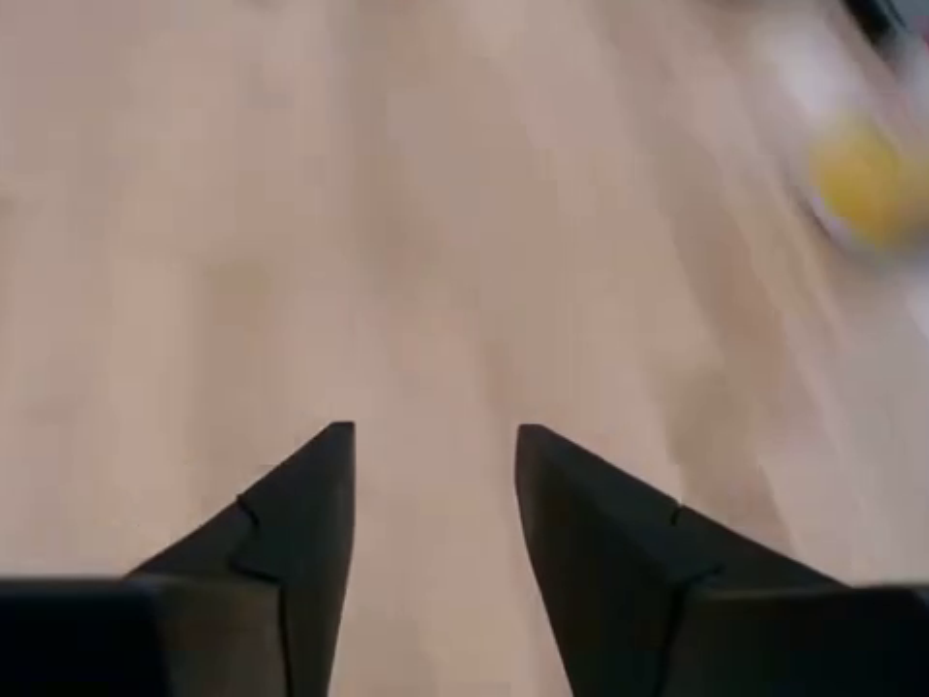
Input: Distance of the jar located at 889,175 from the gripper fingertips?
Output: 39.6 cm
